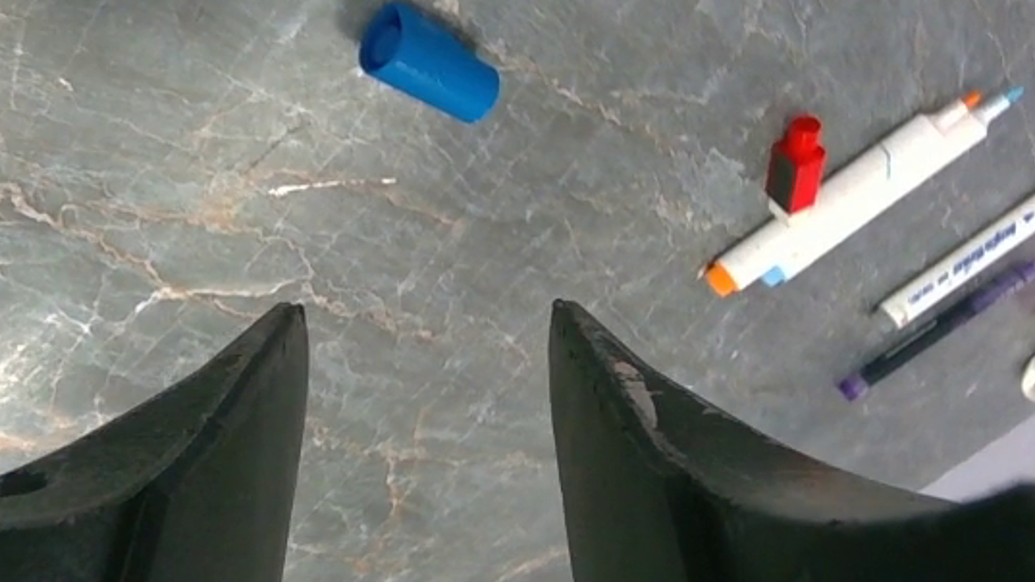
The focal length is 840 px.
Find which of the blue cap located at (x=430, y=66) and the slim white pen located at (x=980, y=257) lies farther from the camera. The slim white pen
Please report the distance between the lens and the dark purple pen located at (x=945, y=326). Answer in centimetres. 41.3 centimetres
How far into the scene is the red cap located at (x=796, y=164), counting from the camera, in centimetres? 26.0 centimetres
